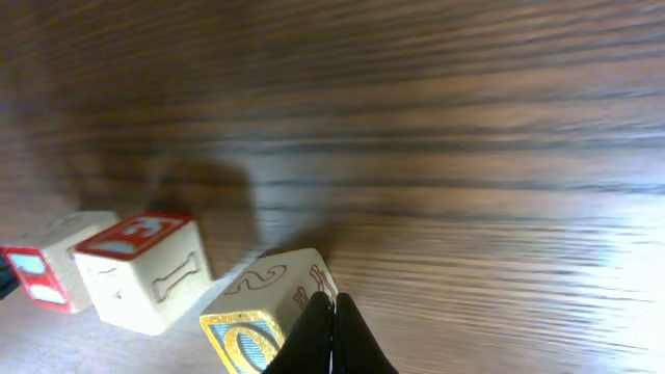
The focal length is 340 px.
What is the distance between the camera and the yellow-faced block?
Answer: 88 millimeters
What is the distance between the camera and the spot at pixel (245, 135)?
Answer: 106 millimeters
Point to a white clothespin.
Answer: no white clothespin in view
